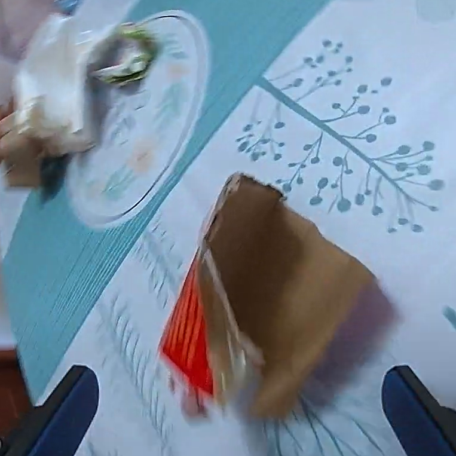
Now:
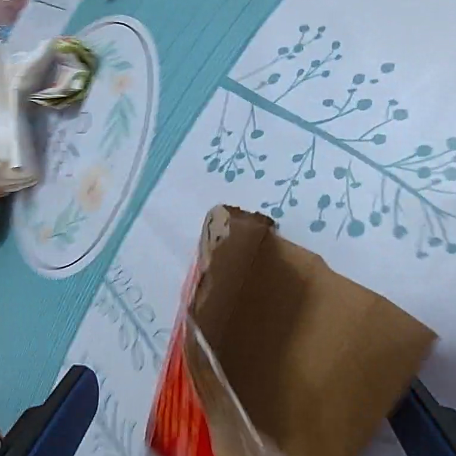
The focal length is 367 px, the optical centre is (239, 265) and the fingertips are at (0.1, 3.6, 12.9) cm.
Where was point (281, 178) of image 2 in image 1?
[293, 161]
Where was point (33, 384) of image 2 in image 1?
[61, 325]
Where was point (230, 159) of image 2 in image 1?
[257, 143]
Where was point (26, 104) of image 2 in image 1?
[90, 78]
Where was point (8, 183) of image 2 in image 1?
[68, 144]
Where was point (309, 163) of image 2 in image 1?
[316, 152]
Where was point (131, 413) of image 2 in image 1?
[148, 346]
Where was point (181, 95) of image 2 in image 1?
[224, 86]
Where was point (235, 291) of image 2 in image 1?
[244, 236]
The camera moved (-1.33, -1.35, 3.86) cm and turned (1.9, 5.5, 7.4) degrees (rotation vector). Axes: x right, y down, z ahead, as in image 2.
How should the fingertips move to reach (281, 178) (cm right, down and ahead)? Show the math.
In image 1: (293, 161)
Lens distortion: small
With the camera's turn undone = (293, 161) rotated by (-1.9, -5.5, -7.4) degrees = (244, 171)
Parallax in x = 244 - 281 = -37 px
Pixels from centre = 244 - 239 = 5 px
Depth = (focal length * move right - pixels from centre * move ahead) / parallax = (367 * (-1.33) - 5 * 3.86) / (-37) = (-488.11 - 19.3) / (-37) = -507.41 / (-37) = 13.7 cm
Right of the camera = (x - centre x) * depth / focal length = (281 - 239) * 13.7 / 367 = 1.6 cm
Down from the camera = (y - centre y) * depth / focal length = (178 - 265) * 13.7 / 367 = -3.2 cm
Offset = (right, down, depth) - fingertips = (1.6, -3.2, 13.7) - (0.1, 3.6, 12.9) = (1.5, -6.8, 0.8) cm
Would the fingertips close on that exact spot? no
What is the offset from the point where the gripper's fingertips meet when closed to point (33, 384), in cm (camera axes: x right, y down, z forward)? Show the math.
In image 1: (61, 325)
Lens distortion: too large to triangulate
Depth by eye ~ 26.4 cm
Right of the camera ~ -17.6 cm
Down from the camera ~ 10.1 cm
Offset = (right, down, depth) - fingertips = (-17.6, 10.1, 26.4) - (0.1, 3.6, 12.9) = (-17.7, 6.5, 13.5) cm
Would the fingertips close on that exact spot? no
